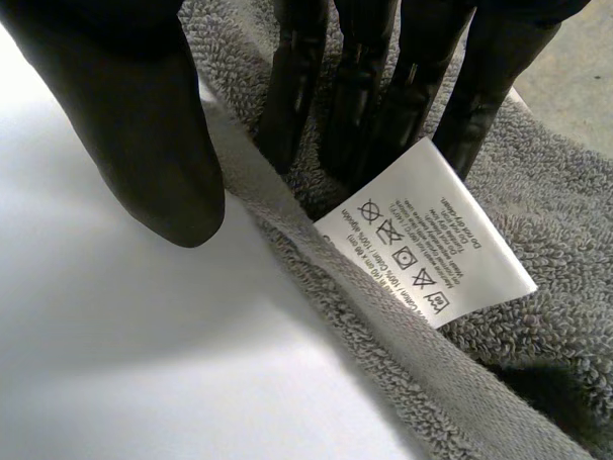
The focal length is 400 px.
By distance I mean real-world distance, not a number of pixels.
What's the spatial distance between the spot at (611, 39) and the spot at (567, 42)?
6.2 cm.

How far do you reckon the spot at (586, 24) is from the spot at (564, 124)?
16.4 cm.

Find the distance between the spot at (586, 24) and the camera.
64.3 cm.

Looking at this photo, what's the depth of the spot at (567, 42)?
66.0 cm.

Need depth of the spot at (603, 128) from the camera.
60.9 cm.

Give me the depth of the spot at (564, 124).
65.1 cm.

